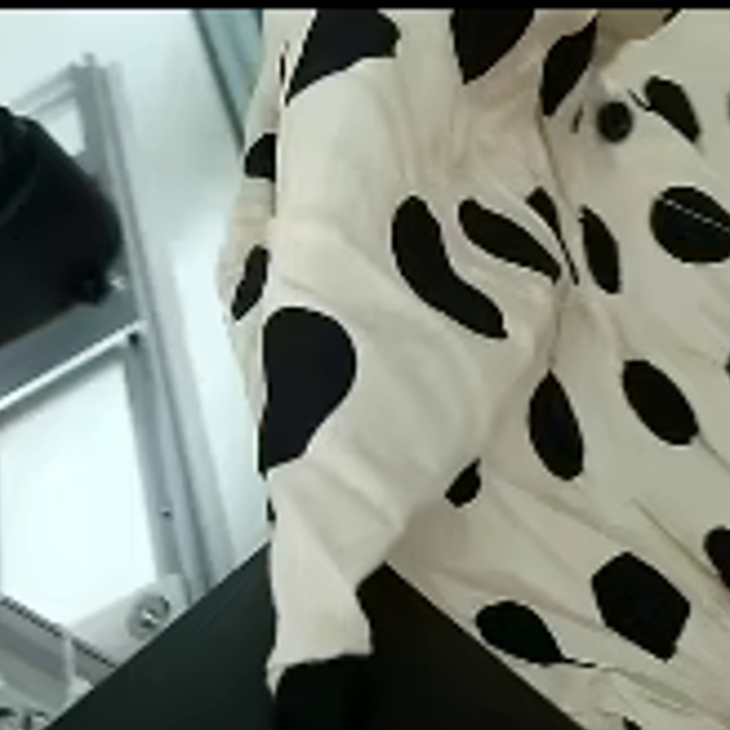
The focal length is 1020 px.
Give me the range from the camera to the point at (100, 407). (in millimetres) 552
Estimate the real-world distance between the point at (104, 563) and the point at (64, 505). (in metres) 0.052
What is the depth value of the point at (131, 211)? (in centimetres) 63.6
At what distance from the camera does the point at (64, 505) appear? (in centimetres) 52.1
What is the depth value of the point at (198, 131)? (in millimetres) 670
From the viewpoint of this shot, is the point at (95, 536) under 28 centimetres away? no
